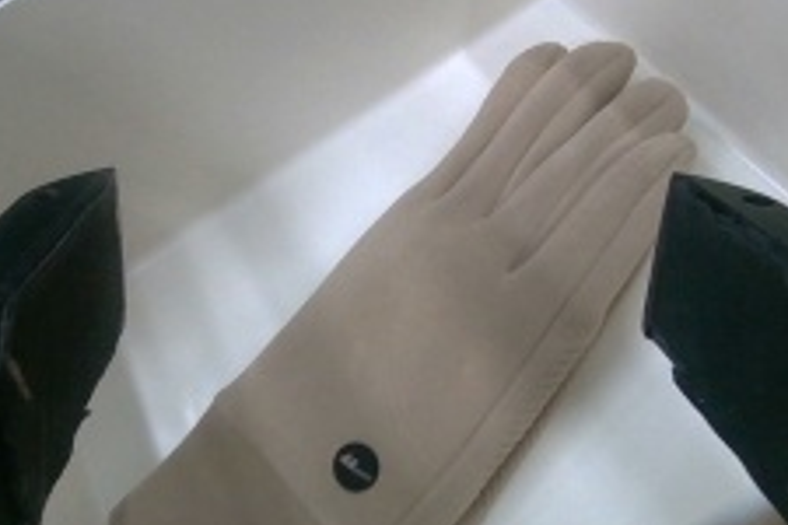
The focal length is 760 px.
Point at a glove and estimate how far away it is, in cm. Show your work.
Position in the image: (446, 327)
Edges: (330, 277), (516, 443)
Span in the image = √((516 - 330)² + (443 - 277)²) = 249 px
Actual span ≈ 7.9 cm
Depth = focal length × actual span / span in the image = 760 × 7.9 / 249 = 24.1 cm
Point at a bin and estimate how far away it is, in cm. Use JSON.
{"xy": [148, 64], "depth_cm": 26.5}
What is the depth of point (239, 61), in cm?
28.3
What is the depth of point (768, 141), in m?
0.260
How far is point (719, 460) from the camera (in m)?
0.227
